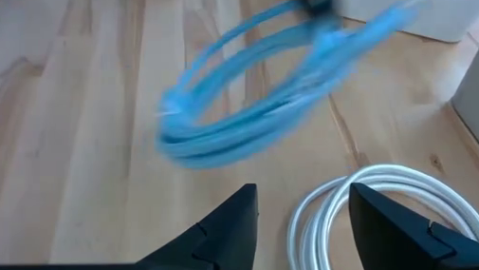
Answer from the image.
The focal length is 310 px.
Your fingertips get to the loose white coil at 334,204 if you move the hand 1 in right, 3 in down and 4 in forward.
